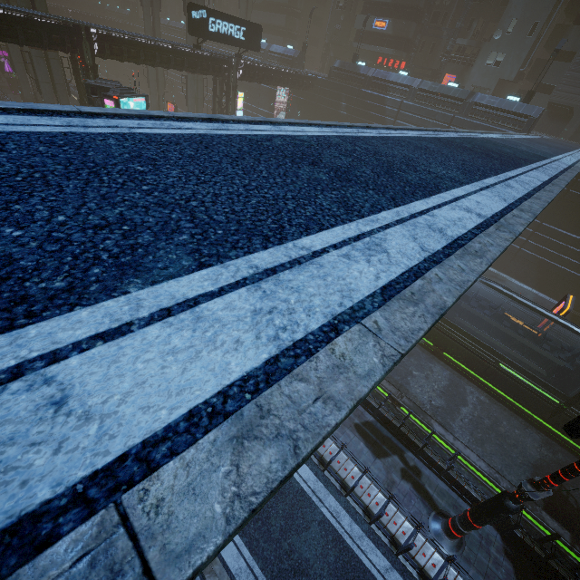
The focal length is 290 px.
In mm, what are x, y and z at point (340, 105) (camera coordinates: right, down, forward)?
(6439, -23609, 37125)

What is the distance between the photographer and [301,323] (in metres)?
1.58

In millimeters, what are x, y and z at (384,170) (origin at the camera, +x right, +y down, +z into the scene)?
(1476, -1857, 4520)

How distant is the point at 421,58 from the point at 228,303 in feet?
174

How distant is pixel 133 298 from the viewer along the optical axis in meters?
1.44

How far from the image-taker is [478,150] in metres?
8.82

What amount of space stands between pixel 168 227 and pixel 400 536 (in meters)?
13.8

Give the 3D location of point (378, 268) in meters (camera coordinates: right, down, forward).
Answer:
(0.66, -0.16, 2.17)

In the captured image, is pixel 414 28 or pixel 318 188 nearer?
pixel 318 188

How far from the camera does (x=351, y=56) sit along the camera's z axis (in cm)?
4628

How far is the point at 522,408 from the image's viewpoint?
18250mm

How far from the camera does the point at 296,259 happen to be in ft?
6.61

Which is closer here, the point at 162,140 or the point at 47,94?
the point at 162,140

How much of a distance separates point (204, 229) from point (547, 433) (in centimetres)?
2399

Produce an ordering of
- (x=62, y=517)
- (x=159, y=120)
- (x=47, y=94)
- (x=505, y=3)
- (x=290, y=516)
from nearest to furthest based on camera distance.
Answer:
(x=62, y=517) → (x=159, y=120) → (x=290, y=516) → (x=47, y=94) → (x=505, y=3)

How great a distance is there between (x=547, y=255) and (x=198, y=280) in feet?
119

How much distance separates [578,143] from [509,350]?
29.4m

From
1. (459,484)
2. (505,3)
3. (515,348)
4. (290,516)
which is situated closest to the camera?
(290,516)

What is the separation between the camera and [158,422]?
1042mm

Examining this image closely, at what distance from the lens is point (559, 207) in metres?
26.1

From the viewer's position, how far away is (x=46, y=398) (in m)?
1.00

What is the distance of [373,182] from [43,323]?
12.4ft

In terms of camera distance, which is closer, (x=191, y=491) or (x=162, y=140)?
(x=191, y=491)
